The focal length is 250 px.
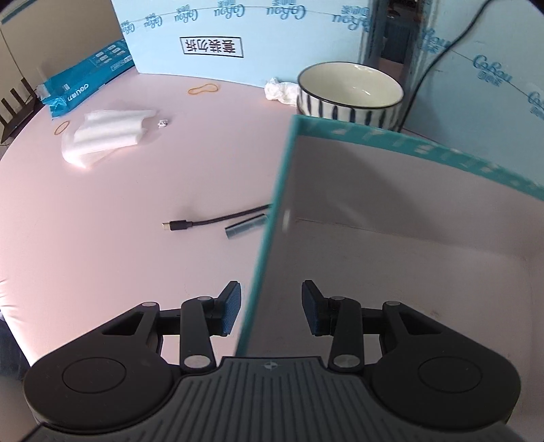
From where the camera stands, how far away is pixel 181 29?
29.5cm

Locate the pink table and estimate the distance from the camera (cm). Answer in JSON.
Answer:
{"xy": [85, 211], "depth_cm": 25.3}

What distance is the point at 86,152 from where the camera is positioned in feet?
0.955

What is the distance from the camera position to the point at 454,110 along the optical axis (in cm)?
22.2

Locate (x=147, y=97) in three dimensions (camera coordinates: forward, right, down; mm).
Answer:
(362, -214, -227)

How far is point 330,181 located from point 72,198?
1.059 feet

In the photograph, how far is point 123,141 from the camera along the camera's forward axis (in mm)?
293

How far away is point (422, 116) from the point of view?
0.837 feet

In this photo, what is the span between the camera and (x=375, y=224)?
0.696 feet

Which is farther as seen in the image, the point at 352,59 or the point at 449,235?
the point at 352,59

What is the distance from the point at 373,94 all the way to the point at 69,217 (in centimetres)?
39.5

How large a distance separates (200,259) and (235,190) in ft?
0.260

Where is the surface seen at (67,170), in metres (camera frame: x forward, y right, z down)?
(0.293, -0.315, -0.090)

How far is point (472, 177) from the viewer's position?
138 millimetres

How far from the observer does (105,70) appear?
409 millimetres

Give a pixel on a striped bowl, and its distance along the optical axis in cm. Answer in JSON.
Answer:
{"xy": [350, 92], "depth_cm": 25.1}

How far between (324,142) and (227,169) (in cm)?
13.7

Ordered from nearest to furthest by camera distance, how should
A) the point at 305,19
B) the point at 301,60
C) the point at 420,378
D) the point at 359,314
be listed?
the point at 420,378 → the point at 359,314 → the point at 305,19 → the point at 301,60

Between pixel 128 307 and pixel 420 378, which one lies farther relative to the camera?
pixel 128 307

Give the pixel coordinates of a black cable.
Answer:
(210, 223)
